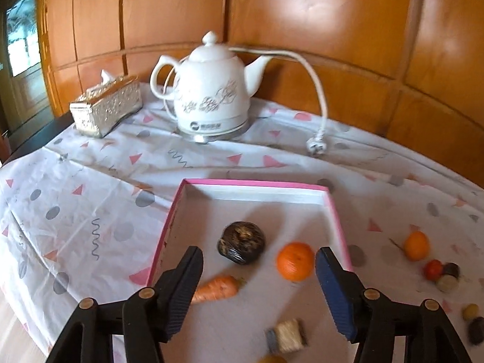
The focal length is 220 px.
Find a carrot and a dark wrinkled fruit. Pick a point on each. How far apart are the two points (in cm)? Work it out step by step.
Carrot: pixel (223, 287), depth ≈ 18.0 cm
Dark wrinkled fruit: pixel (241, 243), depth ≈ 21.0 cm
Offset in the image plane ≈ 3.7 cm
Depth offset = 21.0 - 18.0 = 3.0 cm
Straight-line distance = sqrt(offset in the image plane^2 + depth offset^2) = sqrt(3.7^2 + 3.0^2) = 4.8 cm
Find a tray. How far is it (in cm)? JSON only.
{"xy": [217, 346], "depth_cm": 15.5}
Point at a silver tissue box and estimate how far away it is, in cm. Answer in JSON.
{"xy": [104, 104], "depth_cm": 37.5}
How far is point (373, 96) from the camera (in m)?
0.380
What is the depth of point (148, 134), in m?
0.399
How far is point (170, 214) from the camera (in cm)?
22.9
